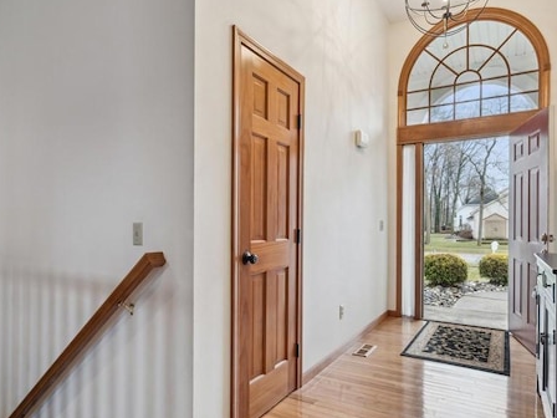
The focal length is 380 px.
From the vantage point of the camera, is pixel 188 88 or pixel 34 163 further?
pixel 34 163

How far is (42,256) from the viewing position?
257 cm

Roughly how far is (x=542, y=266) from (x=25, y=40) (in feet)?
11.7

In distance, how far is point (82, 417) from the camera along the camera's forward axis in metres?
2.27

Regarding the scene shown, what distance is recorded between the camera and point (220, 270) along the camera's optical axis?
1980mm

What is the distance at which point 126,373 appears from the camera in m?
2.04

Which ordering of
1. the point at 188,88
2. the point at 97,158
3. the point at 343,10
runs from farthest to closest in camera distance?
the point at 343,10 > the point at 97,158 > the point at 188,88

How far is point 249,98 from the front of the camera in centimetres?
218

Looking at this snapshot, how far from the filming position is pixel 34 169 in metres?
2.63

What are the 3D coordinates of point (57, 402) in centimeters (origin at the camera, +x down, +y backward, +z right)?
(120, -242, -136)

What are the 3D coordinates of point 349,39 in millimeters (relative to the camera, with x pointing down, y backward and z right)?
(-1592, -3514, 678)

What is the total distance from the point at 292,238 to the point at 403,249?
227 cm

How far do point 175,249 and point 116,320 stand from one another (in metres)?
0.60

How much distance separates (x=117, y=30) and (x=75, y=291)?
154cm

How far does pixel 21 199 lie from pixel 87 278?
0.92 meters

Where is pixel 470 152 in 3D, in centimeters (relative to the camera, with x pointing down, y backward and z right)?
(-67, -432, 228)

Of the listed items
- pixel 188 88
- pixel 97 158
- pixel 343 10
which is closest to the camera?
pixel 188 88

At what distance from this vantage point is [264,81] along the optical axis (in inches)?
92.9

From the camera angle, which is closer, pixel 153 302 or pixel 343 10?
pixel 153 302

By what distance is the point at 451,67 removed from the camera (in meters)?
4.15

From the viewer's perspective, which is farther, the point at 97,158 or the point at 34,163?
the point at 34,163

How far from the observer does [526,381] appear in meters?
2.66

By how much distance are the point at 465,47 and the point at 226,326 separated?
3.93 meters
